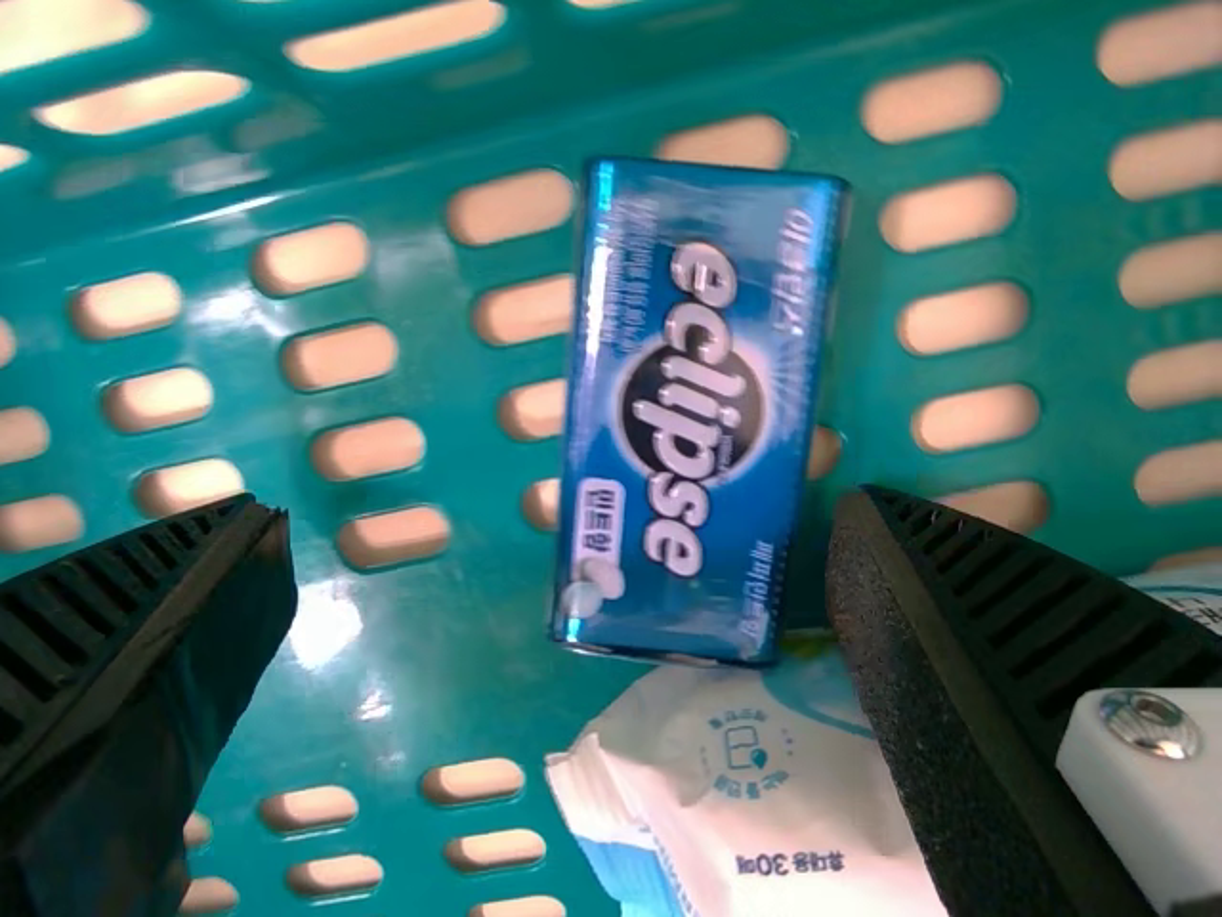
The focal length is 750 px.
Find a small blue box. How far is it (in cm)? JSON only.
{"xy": [707, 258], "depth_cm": 10.9}
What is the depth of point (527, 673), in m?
0.150
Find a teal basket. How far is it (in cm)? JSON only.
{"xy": [1045, 396], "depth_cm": 13.1}
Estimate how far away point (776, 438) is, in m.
0.115
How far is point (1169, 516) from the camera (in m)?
0.135
